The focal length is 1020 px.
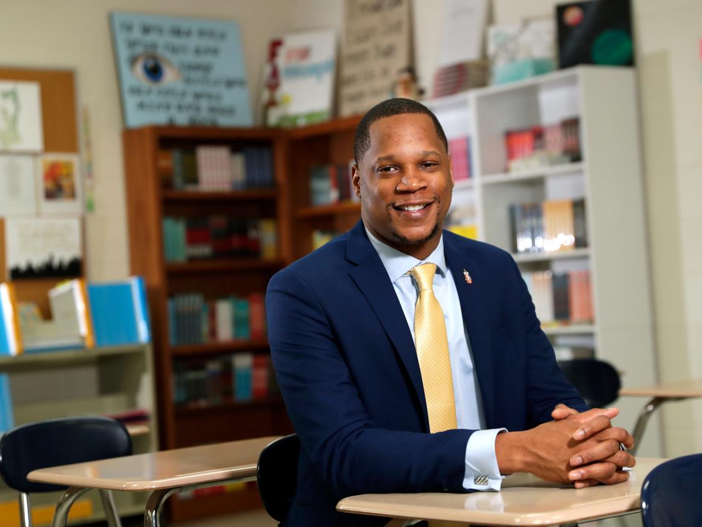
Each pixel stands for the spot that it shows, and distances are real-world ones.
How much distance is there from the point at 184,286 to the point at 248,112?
45.8 inches

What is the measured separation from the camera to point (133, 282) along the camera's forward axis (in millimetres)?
5502

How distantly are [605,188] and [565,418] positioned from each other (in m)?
3.05

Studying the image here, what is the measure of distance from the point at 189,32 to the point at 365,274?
457cm

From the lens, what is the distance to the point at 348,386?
195 centimetres

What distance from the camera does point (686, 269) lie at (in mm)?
4680

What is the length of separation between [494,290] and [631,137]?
285 cm

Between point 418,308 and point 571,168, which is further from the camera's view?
point 571,168

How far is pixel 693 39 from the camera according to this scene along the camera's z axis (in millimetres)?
4610

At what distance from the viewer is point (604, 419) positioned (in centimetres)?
177

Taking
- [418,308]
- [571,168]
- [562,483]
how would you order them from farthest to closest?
1. [571,168]
2. [418,308]
3. [562,483]

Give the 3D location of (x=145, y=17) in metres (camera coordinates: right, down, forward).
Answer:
(-1.23, -1.48, 6.15)

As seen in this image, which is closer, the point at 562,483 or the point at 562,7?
the point at 562,483

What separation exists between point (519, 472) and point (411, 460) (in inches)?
7.6

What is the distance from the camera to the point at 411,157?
2.09 meters

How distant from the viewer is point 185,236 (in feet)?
19.8

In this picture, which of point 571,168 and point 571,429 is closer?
point 571,429

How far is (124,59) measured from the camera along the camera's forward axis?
6014 millimetres

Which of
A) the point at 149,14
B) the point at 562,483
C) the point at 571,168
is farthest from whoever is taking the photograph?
the point at 149,14

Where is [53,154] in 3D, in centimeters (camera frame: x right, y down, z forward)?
(-168, -62, 577)

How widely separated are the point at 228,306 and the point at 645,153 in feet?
8.49

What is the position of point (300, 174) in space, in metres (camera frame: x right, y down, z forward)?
(-0.32, -0.56, 6.41)

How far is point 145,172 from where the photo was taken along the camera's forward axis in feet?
19.1
